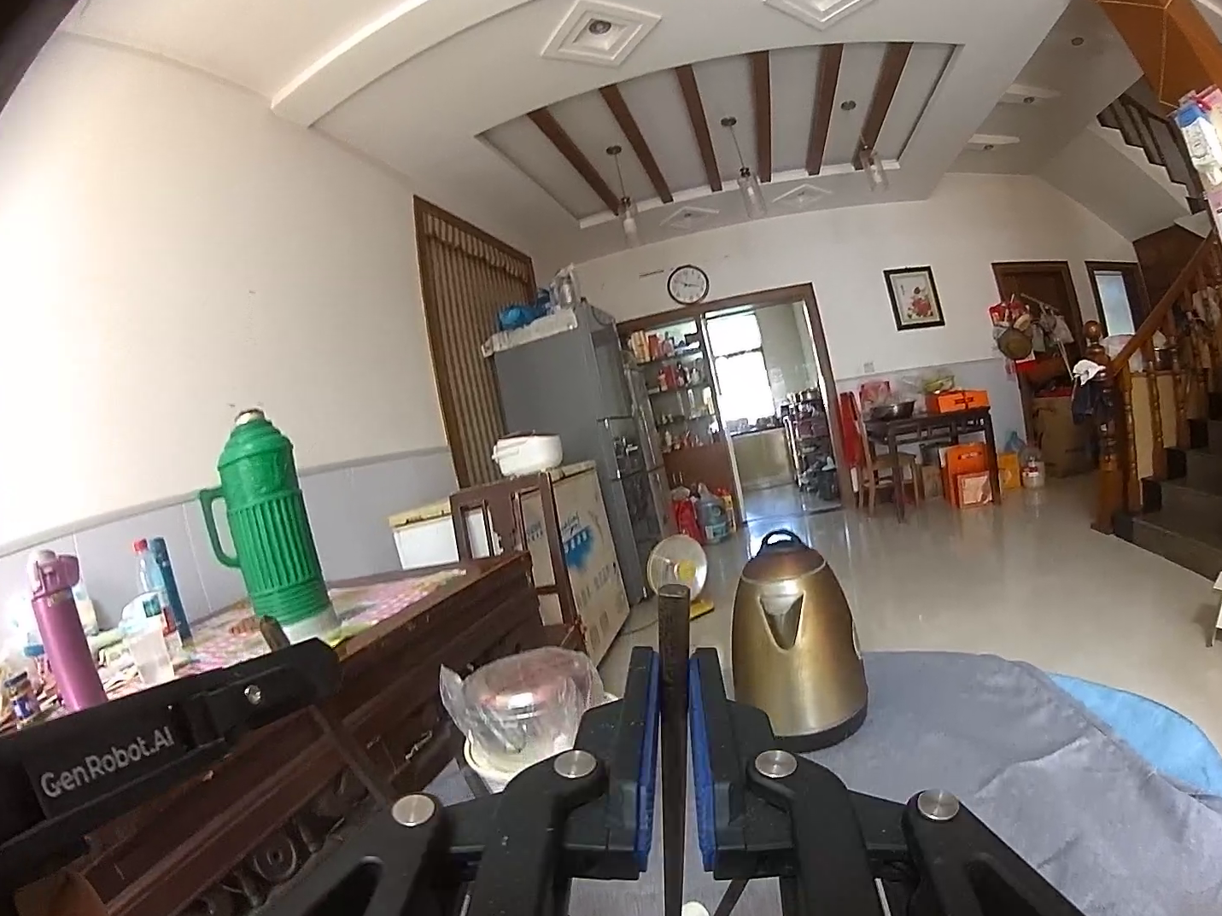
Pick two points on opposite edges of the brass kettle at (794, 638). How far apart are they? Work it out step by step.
Actual size ≈ 13.6 cm
Endpoints: (731, 653), (853, 626)
Size in pixels = √((853 − 731)² + (653 − 626)²) = 125 px
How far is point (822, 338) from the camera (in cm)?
424.0
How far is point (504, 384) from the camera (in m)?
2.955
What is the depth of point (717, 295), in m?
4.334
